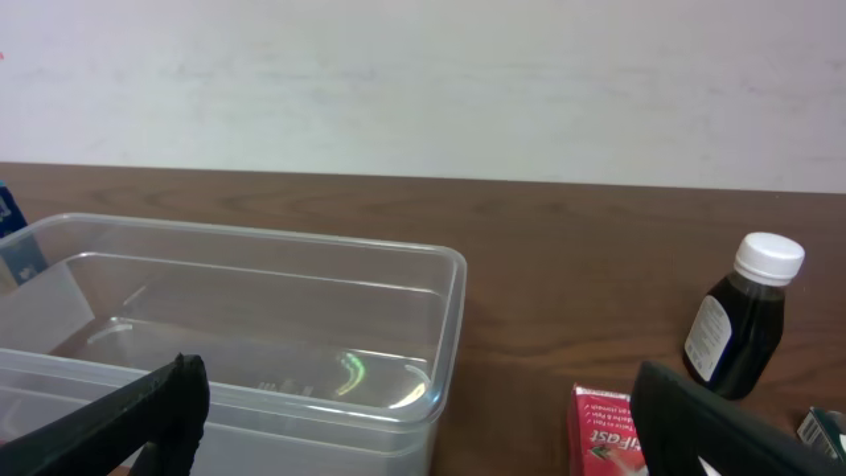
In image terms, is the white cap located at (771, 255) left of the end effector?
No

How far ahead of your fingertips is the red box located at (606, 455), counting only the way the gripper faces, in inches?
The red box located at (606, 455) is 3.3 inches ahead.

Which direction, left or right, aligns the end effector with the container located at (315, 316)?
It's left for the container located at (315, 316).

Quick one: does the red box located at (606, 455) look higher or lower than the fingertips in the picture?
In the picture, the red box located at (606, 455) appears lower than the fingertips.

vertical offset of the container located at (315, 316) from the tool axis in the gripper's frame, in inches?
The up/down move of the end effector in its own frame that lines it up with the container located at (315, 316) is 4.7 inches down.

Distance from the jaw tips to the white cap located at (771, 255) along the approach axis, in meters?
Around 0.148 meters forward.

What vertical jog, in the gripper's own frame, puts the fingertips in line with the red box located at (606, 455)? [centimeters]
The up/down move of the end effector in its own frame that lines it up with the red box located at (606, 455) is 12.5 centimeters down.

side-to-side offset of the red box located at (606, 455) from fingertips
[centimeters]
Roughly 9.7 centimeters to the right.

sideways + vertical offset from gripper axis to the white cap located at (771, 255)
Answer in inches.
To center the white cap located at (771, 255) on the tool axis, the gripper moves 8.0 inches to the right and 1.6 inches down.

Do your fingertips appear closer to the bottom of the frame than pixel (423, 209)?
Yes.

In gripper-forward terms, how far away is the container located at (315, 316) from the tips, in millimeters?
Estimated 200 millimeters.

